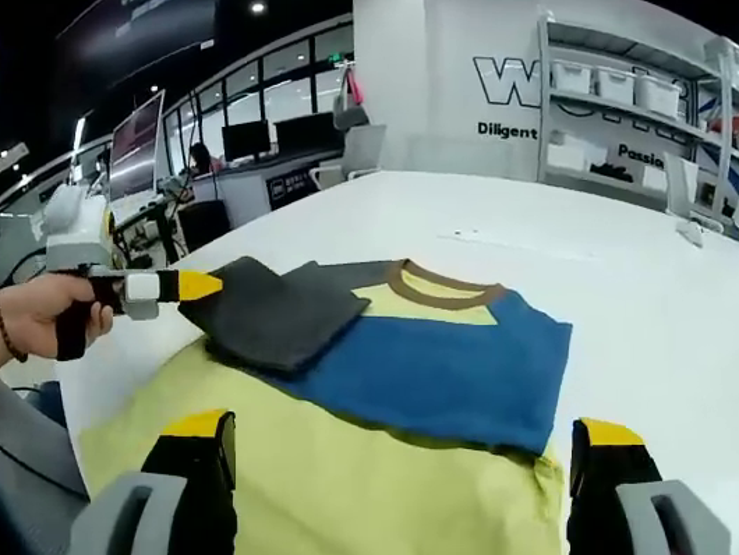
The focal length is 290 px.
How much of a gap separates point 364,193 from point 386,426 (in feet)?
2.282

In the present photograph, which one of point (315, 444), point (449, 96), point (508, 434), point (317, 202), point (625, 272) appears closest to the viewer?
point (508, 434)

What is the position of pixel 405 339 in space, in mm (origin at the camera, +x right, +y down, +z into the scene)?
(31, 54, 252)

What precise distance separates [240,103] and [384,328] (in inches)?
199.00

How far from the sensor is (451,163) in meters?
1.067

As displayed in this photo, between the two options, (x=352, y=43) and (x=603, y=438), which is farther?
(x=352, y=43)

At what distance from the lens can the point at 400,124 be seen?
7.605ft

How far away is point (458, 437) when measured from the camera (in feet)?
0.505

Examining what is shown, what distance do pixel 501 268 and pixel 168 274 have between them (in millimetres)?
372

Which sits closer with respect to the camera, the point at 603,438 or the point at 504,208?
the point at 603,438

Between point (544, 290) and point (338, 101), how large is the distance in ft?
8.639

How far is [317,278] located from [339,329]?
0.349 ft

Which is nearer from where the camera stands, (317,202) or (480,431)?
(480,431)

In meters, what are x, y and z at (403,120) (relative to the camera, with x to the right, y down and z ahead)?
(0.269, -1.366, 2.290)

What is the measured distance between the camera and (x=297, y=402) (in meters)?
0.204

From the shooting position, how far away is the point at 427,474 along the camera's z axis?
0.468 ft

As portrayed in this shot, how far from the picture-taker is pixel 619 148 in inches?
64.30

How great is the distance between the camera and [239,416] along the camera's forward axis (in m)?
0.194

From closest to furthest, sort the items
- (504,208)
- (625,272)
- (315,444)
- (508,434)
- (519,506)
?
(519,506) < (508,434) < (315,444) < (625,272) < (504,208)

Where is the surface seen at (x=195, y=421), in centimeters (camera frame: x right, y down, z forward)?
(-6.3, 5.0, 8.3)

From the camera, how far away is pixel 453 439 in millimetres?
158

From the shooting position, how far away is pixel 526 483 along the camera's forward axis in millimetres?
122

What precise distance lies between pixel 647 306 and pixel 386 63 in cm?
267.9
